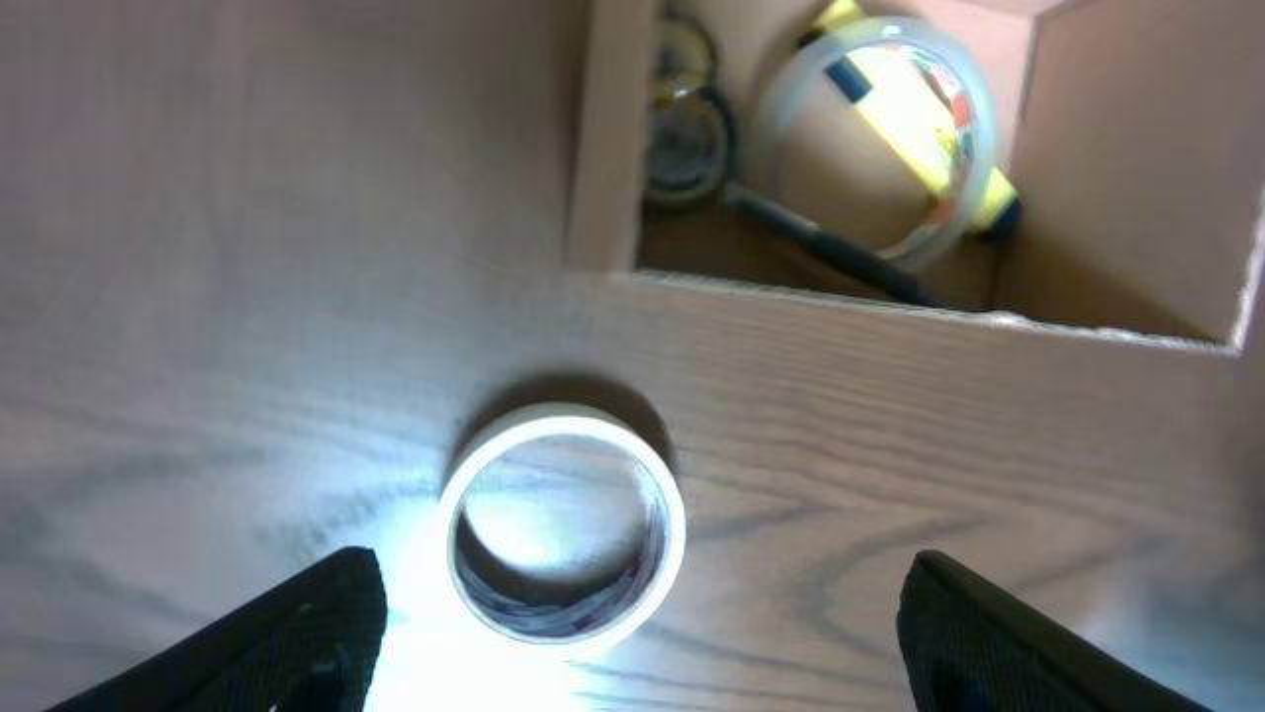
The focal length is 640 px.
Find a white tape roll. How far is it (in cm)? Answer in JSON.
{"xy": [578, 629], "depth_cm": 24.0}
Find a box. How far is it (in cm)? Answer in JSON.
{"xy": [1121, 76], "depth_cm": 22.6}
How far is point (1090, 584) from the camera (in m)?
0.320
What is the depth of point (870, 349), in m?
0.274
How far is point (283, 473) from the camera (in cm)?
22.8
